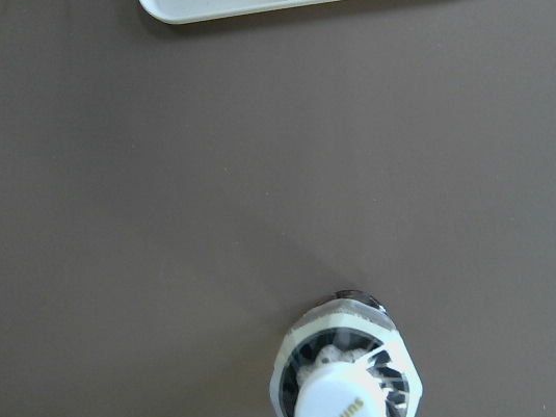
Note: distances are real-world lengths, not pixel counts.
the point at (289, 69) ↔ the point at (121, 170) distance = 0.161 m
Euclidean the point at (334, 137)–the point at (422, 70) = 0.087 m
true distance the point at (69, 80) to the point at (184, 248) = 0.178 m
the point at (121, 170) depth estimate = 0.403 m
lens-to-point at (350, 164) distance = 0.374 m
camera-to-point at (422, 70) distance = 0.374 m
